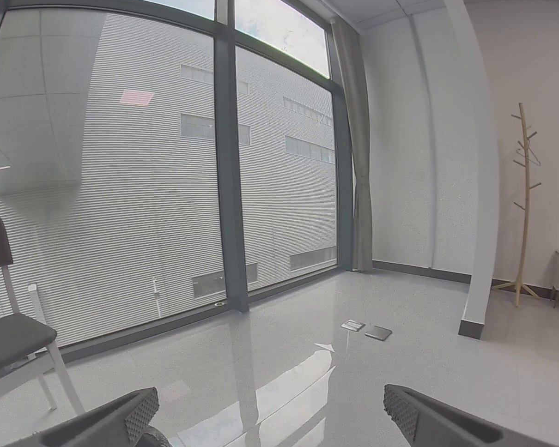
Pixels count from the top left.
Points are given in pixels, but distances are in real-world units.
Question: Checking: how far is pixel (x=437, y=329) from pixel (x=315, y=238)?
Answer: 142cm.

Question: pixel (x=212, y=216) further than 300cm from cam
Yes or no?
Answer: No.

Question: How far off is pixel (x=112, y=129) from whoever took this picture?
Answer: 115cm.

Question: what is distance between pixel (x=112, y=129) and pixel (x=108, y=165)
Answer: 21cm.

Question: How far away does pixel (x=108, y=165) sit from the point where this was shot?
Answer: 114cm.

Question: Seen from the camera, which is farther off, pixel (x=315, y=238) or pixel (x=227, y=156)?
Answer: Pixel (x=315, y=238).

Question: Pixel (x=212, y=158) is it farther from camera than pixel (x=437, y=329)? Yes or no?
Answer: Yes.

